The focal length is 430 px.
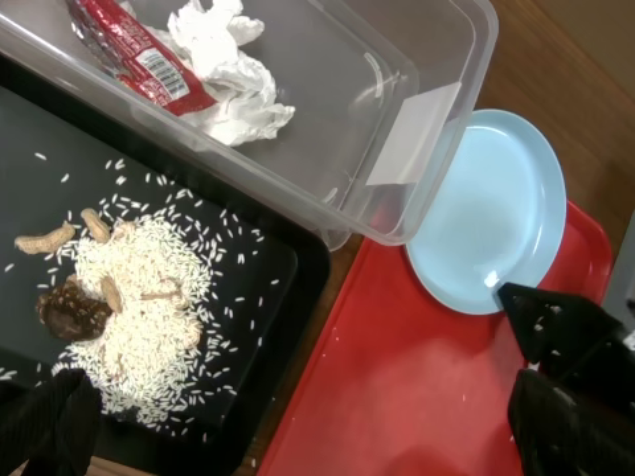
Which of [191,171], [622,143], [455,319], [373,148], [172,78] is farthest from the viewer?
[622,143]

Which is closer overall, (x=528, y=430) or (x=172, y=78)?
(x=528, y=430)

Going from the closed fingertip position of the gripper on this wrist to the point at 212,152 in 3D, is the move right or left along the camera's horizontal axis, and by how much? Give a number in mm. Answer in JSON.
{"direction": "left", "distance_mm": 56}

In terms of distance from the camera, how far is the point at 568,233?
1.553 feet

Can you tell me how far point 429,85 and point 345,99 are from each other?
0.222ft

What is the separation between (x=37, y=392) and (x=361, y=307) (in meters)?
0.308

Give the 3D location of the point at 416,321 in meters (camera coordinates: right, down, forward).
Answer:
(0.089, 0.077, 0.394)

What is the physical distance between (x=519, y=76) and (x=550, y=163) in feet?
0.319

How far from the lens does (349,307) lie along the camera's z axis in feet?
1.199

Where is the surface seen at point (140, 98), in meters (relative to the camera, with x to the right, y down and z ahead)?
(-0.088, -0.069, 0.211)

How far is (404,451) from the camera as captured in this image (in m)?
0.389

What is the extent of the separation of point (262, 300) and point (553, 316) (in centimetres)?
23.2

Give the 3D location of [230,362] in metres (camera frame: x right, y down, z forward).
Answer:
(-0.066, 0.095, 0.323)

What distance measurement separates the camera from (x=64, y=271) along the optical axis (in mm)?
275

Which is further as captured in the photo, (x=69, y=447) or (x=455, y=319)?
(x=455, y=319)

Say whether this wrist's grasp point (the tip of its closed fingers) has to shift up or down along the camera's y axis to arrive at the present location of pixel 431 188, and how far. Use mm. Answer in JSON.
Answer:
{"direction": "up", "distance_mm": 65}

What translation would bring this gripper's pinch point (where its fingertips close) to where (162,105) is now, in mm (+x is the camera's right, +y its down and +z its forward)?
(-87, -112, 152)

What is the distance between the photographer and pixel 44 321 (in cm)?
26.2

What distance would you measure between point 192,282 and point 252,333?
6.2 cm

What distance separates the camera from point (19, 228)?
265 millimetres

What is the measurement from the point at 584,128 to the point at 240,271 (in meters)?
0.422

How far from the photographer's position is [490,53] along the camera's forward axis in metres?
0.290

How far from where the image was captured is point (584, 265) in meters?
0.485

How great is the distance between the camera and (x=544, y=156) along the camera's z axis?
432mm

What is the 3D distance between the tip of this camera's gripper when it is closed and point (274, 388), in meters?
0.234

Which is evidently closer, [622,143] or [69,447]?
[69,447]

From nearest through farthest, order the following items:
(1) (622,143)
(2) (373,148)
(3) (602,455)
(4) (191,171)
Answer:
(3) (602,455) < (4) (191,171) < (2) (373,148) < (1) (622,143)
